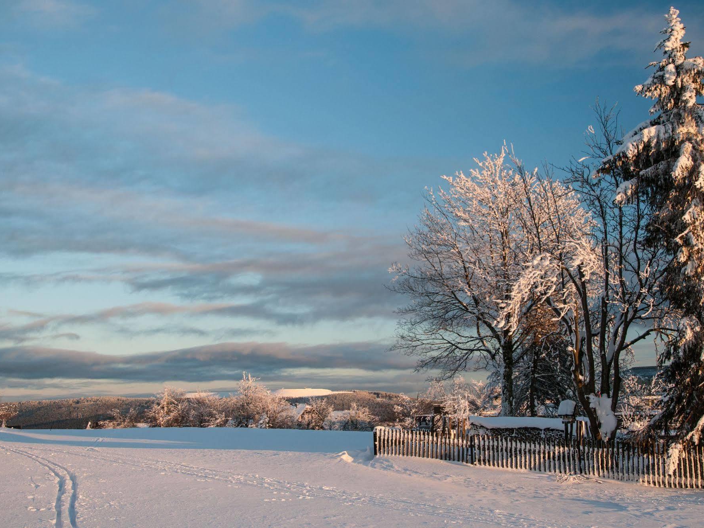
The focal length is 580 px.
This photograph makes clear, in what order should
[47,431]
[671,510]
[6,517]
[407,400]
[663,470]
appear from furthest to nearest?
[407,400] → [47,431] → [663,470] → [671,510] → [6,517]

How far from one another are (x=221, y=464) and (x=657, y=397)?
21.2 m

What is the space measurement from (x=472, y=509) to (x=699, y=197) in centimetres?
1072

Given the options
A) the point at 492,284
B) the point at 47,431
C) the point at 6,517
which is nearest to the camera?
the point at 6,517

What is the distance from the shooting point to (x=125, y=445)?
2620cm

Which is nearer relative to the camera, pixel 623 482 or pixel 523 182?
pixel 623 482

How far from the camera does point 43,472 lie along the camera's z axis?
1673cm

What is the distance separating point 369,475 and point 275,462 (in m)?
4.08

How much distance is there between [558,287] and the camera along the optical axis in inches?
899

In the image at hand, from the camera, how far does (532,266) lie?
19.8 meters

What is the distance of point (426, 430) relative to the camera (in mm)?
21707

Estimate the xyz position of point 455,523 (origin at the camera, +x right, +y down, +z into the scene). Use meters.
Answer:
(1.85, 4.65, 10.30)

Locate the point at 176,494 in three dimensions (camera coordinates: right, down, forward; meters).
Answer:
(-3.92, 5.16, 12.97)

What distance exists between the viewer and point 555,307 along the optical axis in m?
20.7

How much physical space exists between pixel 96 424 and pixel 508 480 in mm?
75009

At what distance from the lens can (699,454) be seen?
15.2 meters

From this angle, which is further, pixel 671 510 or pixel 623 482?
pixel 623 482

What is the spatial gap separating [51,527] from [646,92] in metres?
18.5

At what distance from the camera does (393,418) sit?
7209 cm

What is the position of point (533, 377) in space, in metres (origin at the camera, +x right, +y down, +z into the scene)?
(9.21, 5.79, 29.10)

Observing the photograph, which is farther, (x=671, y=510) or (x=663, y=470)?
(x=663, y=470)

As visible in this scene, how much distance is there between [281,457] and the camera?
66.8 ft

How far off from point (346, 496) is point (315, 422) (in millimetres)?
49501
